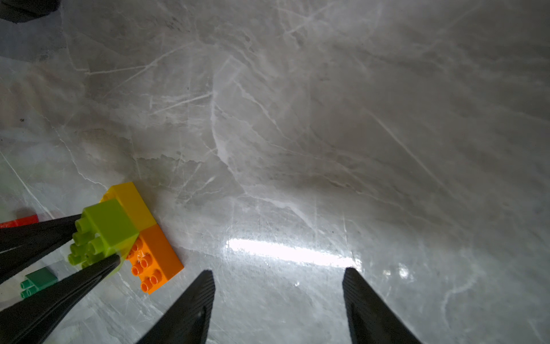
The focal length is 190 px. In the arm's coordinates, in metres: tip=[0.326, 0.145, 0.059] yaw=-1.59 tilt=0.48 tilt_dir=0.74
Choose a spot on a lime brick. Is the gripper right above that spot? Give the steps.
Lime brick: pixel (105, 230)
Going straight down, the gripper lands at: (298, 236)
Offset right in the image ~ -0.121 m
Offset up in the image ~ 0.009 m
Image right, in the arm's axes = (cos(yaw), sin(yaw)) = (cos(-1.59), sin(-1.59)) = (-0.019, -1.000)
Image up, in the arm's axes = (-sin(yaw), cos(yaw)) = (1.000, -0.019)
Move = offset right * image right + offset up * image up = -0.121 * (-0.019, -1.000) + 0.009 * (1.000, -0.019) = (0.011, 0.121) m
New position = tip + move = (0.326, 0.145) + (0.011, 0.121) = (0.337, 0.266) m
Distance to move = sqrt(0.011**2 + 0.121**2) = 0.121 m
Lined up (within 0.02 m)? 0.121 >= 0.02, so no
